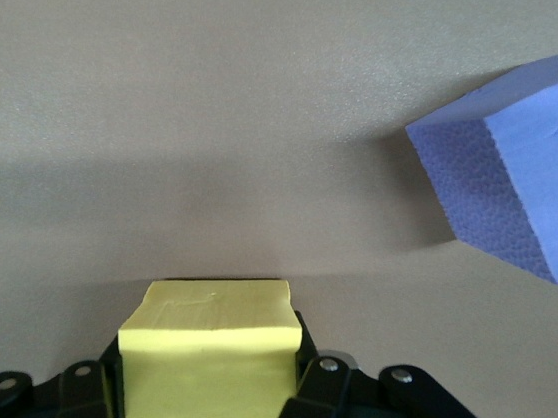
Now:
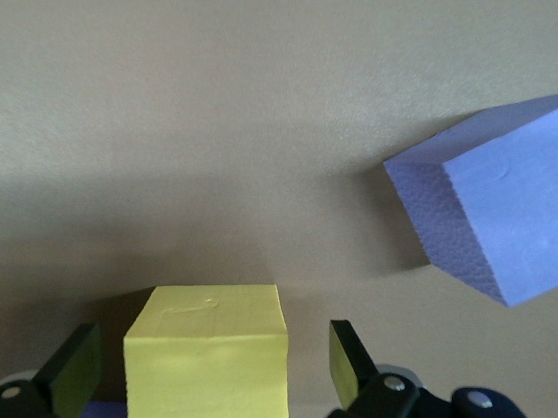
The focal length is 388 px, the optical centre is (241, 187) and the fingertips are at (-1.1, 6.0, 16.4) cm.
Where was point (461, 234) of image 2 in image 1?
[500, 202]
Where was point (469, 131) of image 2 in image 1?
[507, 87]
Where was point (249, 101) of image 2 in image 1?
[255, 59]
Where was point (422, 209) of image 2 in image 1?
[451, 177]
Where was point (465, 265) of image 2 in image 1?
[502, 238]
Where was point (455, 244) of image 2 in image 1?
[491, 215]
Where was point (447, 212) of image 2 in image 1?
[484, 177]
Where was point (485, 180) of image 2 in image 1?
[534, 138]
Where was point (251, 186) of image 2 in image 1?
[258, 155]
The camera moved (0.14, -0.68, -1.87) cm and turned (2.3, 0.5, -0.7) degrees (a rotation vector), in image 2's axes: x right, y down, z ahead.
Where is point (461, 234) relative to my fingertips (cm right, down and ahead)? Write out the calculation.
Same point in image 1: (500, 202)
Lens distortion: small
Corrected for the turn = (500, 202) rotated by (-2.3, -0.5, 0.7) degrees = (495, 221)
Parallax in x = 495 - 461 = 34 px
Pixels from centre = 495 - 241 = 254 px
Depth = (focal length * move right - pixels from centre * move ahead) / parallax = (388 * 0.14 - 254 * (-1.87)) / 34 = (54.32 - (-474.98)) / 34 = 529.3 / 34 = 15.6 cm
Right of the camera = (x - centre x) * depth / focal length = (461 - 241) * 15.6 / 388 = 8.8 cm
Down from the camera = (y - centre y) * depth / focal length = (234 - 187) * 15.6 / 388 = 1.9 cm
Offset = (right, down, depth) - fingertips = (8.8, 1.9, 15.6) - (-1.1, 6.0, 16.4) = (9.9, -4.1, -0.8) cm
Between the fingers? no
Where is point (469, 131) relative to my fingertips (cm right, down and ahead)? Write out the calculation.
Same point in image 1: (507, 87)
Lens distortion: small
Corrected for the turn = (507, 87) rotated by (-2.3, -0.5, 0.7) degrees = (501, 107)
Parallax in x = 501 - 469 = 32 px
Pixels from centre = 501 - 241 = 260 px
Depth = (focal length * move right - pixels from centre * move ahead) / parallax = (388 * 0.14 - 260 * (-1.87)) / 32 = (54.32 - (-486.2)) / 32 = 540.52 / 32 = 16.9 cm
Right of the camera = (x - centre x) * depth / focal length = (469 - 241) * 16.9 / 388 = 9.9 cm
Down from the camera = (y - centre y) * depth / focal length = (131 - 187) * 16.9 / 388 = -2.4 cm
Offset = (right, down, depth) - fingertips = (9.9, -2.4, 16.9) - (-1.1, 6.0, 16.4) = (11.0, -8.4, 0.5) cm
Between the fingers? no
